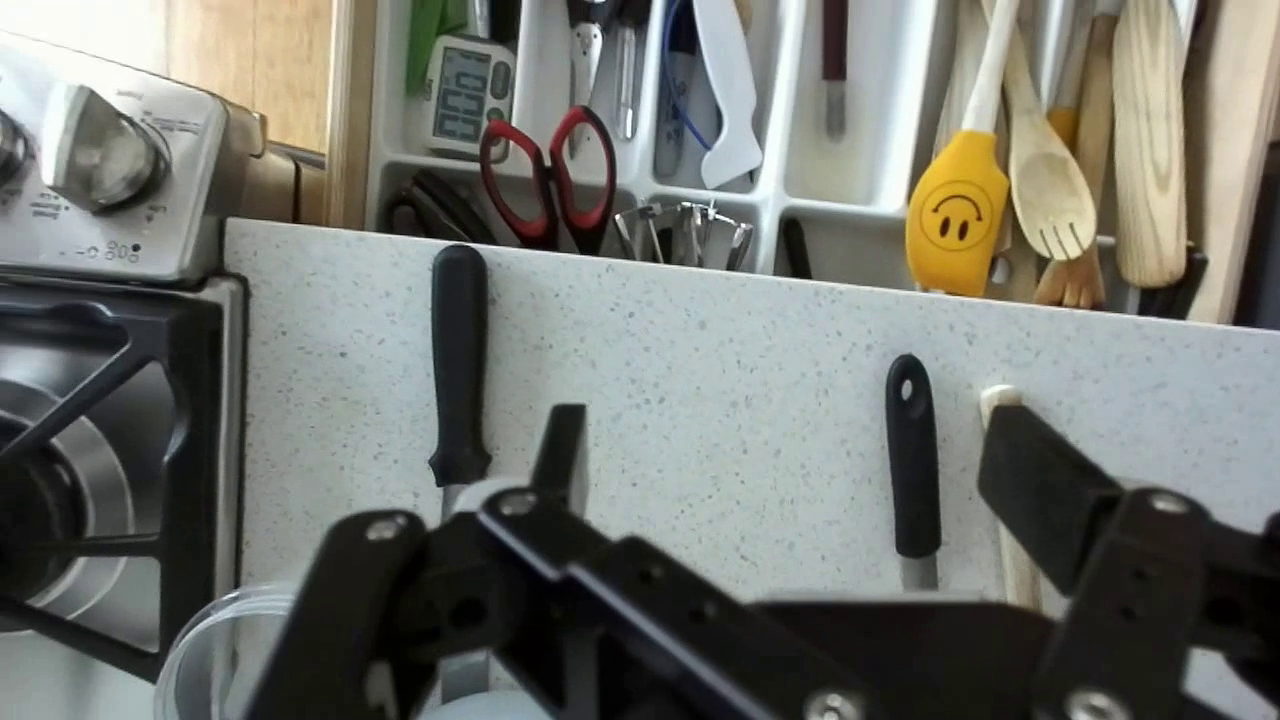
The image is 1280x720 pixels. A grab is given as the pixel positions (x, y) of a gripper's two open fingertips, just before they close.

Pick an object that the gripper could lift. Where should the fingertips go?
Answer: [[871, 478], [947, 468]]

